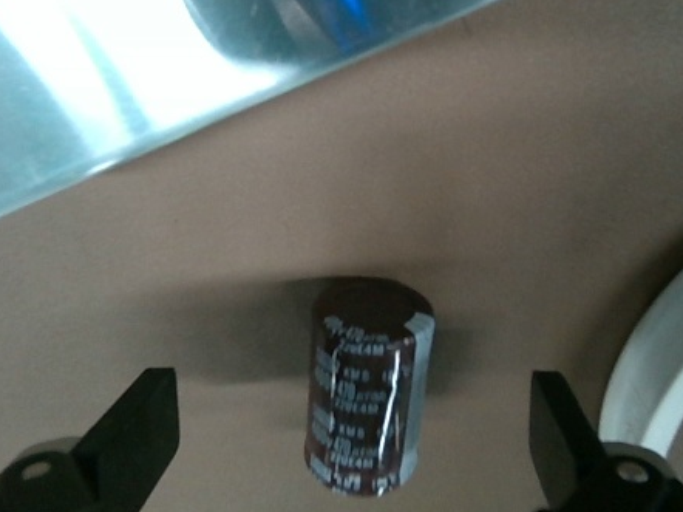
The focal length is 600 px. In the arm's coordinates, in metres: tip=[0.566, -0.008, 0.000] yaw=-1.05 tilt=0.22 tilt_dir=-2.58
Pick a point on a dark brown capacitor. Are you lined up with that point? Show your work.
Dark brown capacitor: pixel (363, 385)
Where the gripper would land: (353, 403)
Offset right in the picture ≈ 0.004 m
Offset up in the picture ≈ 0.022 m
Picture right, in the arm's axes = (cos(yaw), sin(yaw)) = (cos(-1.05), sin(-1.05)) = (0.498, -0.867)
Picture up, in the arm's axes = (-sin(yaw), cos(yaw)) = (0.867, 0.498)
Move = offset right × picture right + offset up × picture up = 0.004 × (0.498, -0.867) + 0.022 × (0.867, 0.498) = (0.021, 0.007) m
New position = tip + move = (0.566, -0.008) + (0.021, 0.007) = (0.587, -0.001) m
Length of the move = √(0.021² + 0.007²) = 0.022 m
Lined up (within 0.02 m)? 0.022 ≥ 0.02, so no
